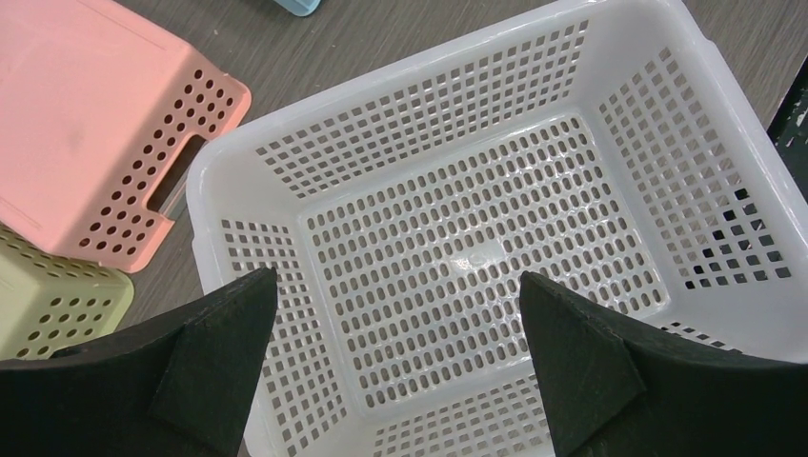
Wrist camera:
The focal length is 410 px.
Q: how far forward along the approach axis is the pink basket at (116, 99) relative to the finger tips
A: ~7.8 in
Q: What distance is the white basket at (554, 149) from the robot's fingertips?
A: ~10.2 in
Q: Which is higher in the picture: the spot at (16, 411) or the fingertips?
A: the fingertips
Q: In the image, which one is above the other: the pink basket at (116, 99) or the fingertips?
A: the pink basket at (116, 99)
